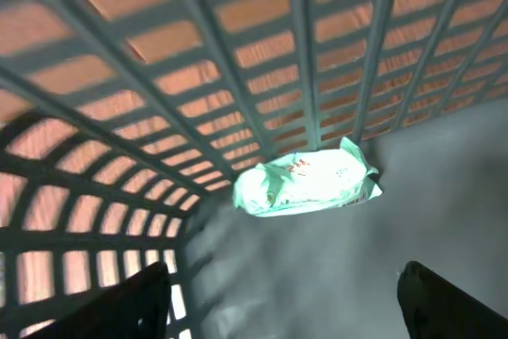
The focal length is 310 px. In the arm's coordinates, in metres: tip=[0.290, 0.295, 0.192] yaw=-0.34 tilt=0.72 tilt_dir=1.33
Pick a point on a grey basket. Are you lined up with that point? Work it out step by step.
Grey basket: pixel (469, 169)
Spot straight below the gripper: (299, 262)
Offset right in the image ≈ 0.149 m
Offset up in the image ≈ 0.079 m
Image right, in the arm's axes = (cos(yaw), sin(yaw)) = (cos(-0.34), sin(-0.34)) = (0.943, -0.333)
Image up, in the arm's axes = (-sin(yaw), cos(yaw)) = (0.333, 0.943)
Move = offset right × image right + offset up × image up = 0.149 × (0.943, -0.333) + 0.079 × (0.333, 0.943) = (0.167, 0.025) m
Target = tip + move = (0.290, 0.295) + (0.167, 0.025) = (0.457, 0.320) m
Length of the move = √(0.167² + 0.025²) = 0.169 m
Lined up (within 0.02 m)? 0.169 ≥ 0.02, so no
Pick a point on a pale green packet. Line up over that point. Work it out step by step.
Pale green packet: pixel (308, 179)
Spot straight below the gripper: (299, 262)
Offset right in the image ≈ 0.008 m
Offset up in the image ≈ 0.063 m
Image right, in the arm's axes = (cos(yaw), sin(yaw)) = (cos(-0.34), sin(-0.34)) = (0.943, -0.333)
Image up, in the arm's axes = (-sin(yaw), cos(yaw)) = (0.333, 0.943)
Move = offset right × image right + offset up × image up = 0.008 × (0.943, -0.333) + 0.063 × (0.333, 0.943) = (0.029, 0.057) m
Target = tip + move = (0.290, 0.295) + (0.029, 0.057) = (0.319, 0.352) m
Length of the move = √(0.029² + 0.057²) = 0.064 m
Lined up before the move (within 0.02 m)? 0.064 ≥ 0.02, so no
